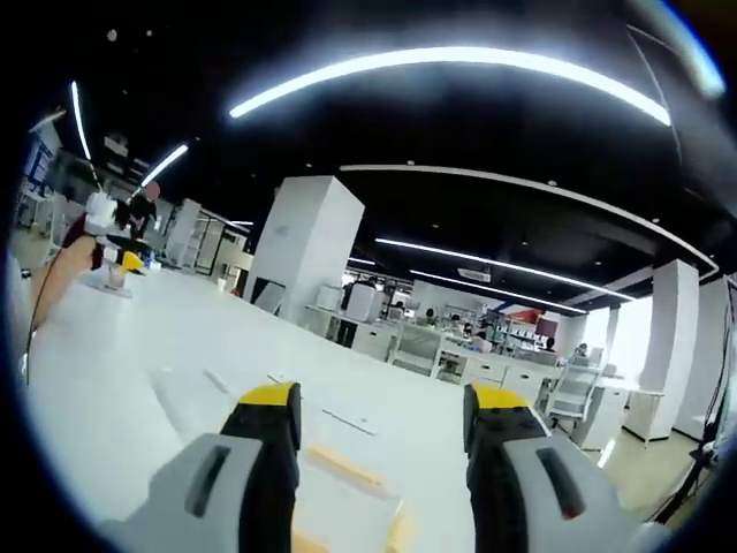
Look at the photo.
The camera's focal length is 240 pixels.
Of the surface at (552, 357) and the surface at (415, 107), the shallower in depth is the surface at (415, 107).
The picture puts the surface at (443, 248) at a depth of 5.10 meters.
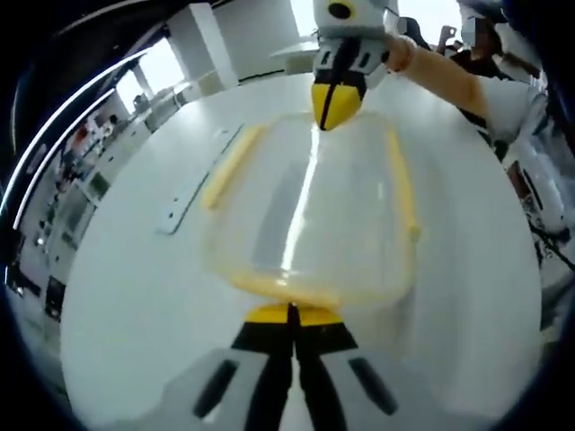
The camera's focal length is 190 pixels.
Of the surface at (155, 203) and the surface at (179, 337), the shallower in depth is the surface at (179, 337).
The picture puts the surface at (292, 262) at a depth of 0.18 meters.
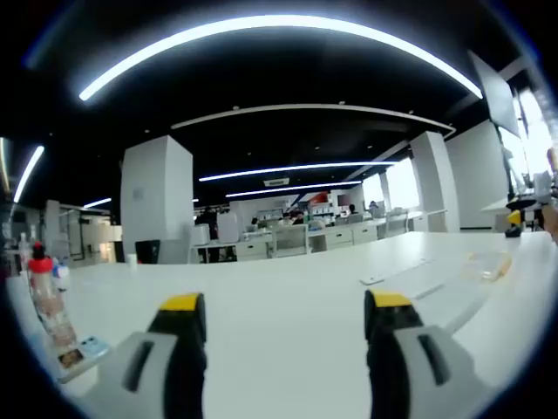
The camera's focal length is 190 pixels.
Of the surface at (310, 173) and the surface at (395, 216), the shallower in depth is the surface at (395, 216).
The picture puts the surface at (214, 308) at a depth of 0.37 meters.
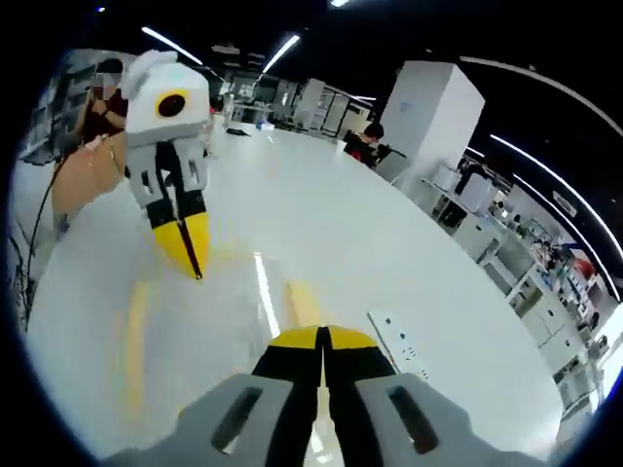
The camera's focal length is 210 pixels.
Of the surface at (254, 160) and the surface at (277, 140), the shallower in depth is the surface at (254, 160).
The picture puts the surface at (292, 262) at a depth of 0.33 meters.
